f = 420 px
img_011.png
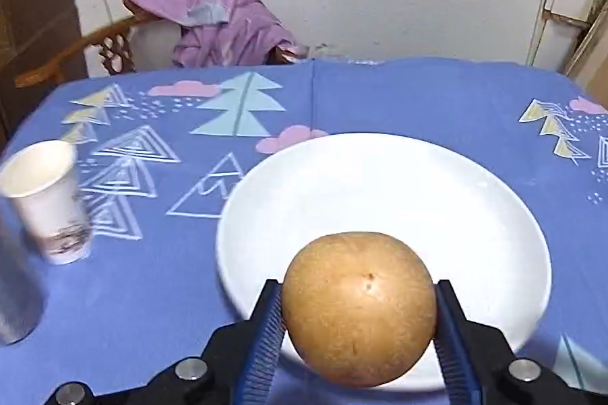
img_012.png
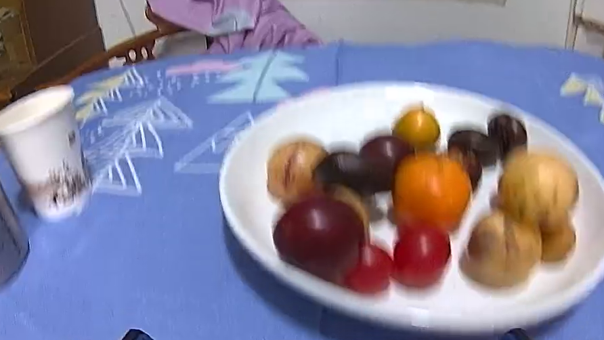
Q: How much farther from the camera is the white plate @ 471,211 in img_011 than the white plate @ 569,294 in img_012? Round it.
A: 21 centimetres.
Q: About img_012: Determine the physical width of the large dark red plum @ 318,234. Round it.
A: 4 centimetres.
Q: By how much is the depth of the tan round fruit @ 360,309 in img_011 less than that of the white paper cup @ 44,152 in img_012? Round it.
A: 14 centimetres.
